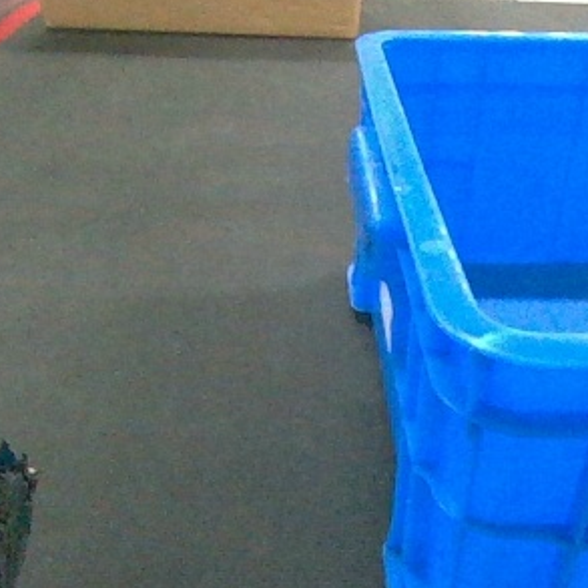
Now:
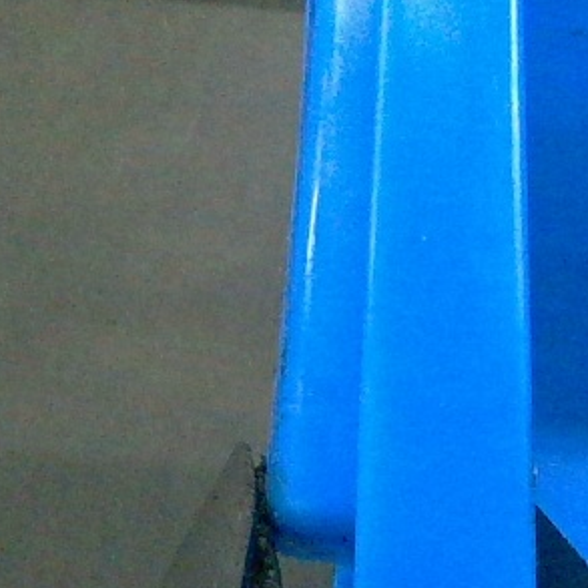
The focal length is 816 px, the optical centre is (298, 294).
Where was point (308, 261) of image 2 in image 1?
moved
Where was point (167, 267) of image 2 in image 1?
[231, 190]
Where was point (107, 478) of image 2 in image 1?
[214, 284]
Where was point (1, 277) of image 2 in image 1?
[107, 200]
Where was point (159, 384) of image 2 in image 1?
[240, 242]
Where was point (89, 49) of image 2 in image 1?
[141, 87]
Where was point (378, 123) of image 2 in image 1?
moved
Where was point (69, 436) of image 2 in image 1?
[181, 267]
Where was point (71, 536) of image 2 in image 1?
[195, 309]
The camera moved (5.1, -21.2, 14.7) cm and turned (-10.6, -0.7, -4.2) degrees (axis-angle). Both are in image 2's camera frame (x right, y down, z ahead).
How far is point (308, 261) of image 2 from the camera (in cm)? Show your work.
In image 1: it moved, so can't triangulate
Depth ≈ 8.0 cm
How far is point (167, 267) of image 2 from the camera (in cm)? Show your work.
In image 1: (231, 190)
Lens distortion: small
Corrected for the turn = (231, 190) rotated by (10.6, 0.7, 4.2) degrees = (252, 27)
Disparity in y = 27 − 267 = -240 px
Pixels from centre = 27 − 294 = -267 px
Depth = (focal length × move down − pixels from centre × move ahead) / disparity = (816 × (-21.2) − (-267) × 14.7) / (-240) = (-17299.2 − (-3924.9)) / (-240) = -13374.3 / (-240) = 55.7 cm
